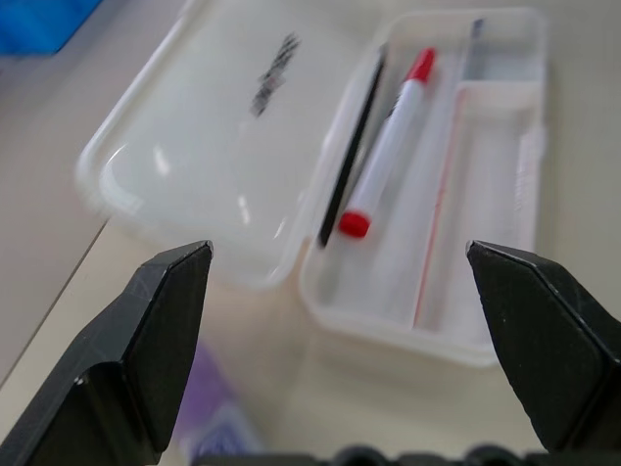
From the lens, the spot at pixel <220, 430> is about 13.9 centimetres away.
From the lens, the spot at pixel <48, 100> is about 31.5 centimetres away.
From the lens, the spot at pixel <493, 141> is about 19.1 centimetres away.
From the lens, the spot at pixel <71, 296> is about 20.8 centimetres away.
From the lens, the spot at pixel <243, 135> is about 16.7 centimetres away.
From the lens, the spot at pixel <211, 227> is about 14.8 centimetres away.
